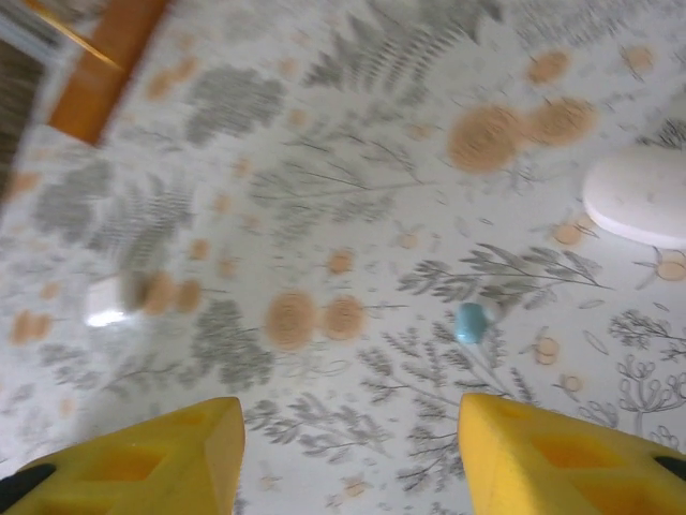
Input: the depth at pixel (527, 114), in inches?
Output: 9.8 inches.
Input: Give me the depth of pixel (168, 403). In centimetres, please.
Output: 32.3 centimetres.
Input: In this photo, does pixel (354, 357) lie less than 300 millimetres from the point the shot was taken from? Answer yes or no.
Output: Yes.
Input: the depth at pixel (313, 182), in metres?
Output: 0.313 metres.
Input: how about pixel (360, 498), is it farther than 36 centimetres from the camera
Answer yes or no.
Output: No.
